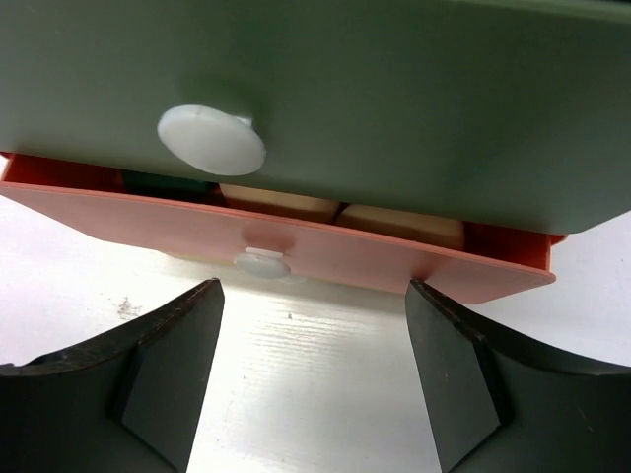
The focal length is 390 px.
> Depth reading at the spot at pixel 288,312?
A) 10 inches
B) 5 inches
A)
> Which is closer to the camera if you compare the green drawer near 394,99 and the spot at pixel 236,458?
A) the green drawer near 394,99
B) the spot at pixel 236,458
A)
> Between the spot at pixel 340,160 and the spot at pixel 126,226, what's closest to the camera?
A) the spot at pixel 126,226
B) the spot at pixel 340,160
B)
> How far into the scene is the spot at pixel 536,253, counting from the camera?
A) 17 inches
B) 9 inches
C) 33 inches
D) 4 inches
D)
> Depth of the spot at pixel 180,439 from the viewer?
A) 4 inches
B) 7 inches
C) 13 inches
A)
